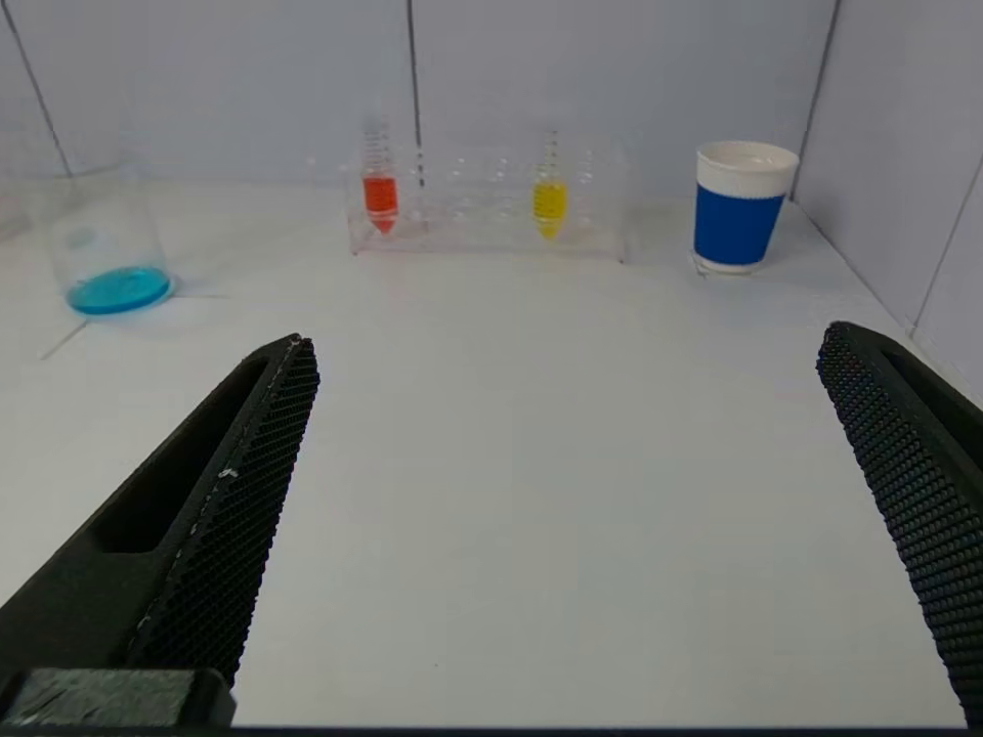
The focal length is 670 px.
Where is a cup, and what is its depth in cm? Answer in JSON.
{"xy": [745, 170], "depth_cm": 49.4}
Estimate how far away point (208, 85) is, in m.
0.678
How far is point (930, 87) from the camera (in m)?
0.459
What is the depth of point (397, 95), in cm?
67.2
